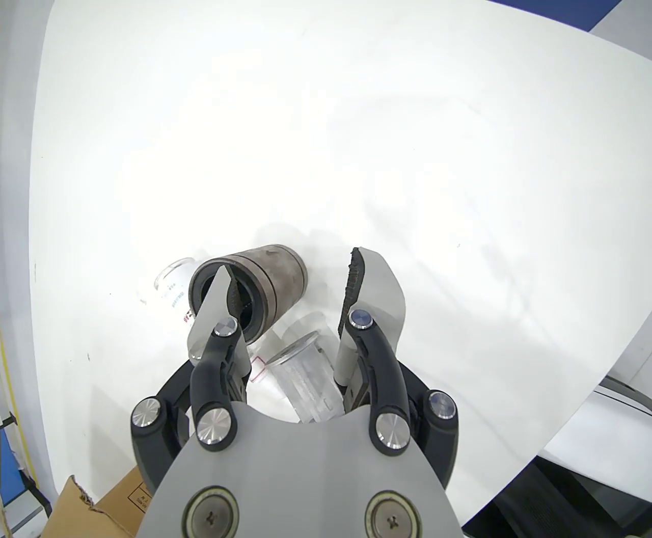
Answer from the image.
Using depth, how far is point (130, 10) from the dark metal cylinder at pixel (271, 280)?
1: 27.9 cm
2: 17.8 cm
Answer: 1
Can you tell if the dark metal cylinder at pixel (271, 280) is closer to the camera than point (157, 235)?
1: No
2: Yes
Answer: 2
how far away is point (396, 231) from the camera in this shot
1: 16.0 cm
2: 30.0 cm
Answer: 1
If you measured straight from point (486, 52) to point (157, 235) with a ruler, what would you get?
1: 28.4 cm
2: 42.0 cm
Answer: 1
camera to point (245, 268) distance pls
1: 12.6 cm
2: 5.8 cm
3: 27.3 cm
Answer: 1
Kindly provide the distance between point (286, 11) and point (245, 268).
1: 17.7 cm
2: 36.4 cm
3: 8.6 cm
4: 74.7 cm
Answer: 1
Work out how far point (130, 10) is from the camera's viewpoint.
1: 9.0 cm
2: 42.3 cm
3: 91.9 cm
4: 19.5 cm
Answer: 4
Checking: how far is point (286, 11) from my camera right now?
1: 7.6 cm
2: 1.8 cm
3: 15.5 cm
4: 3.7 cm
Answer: 3
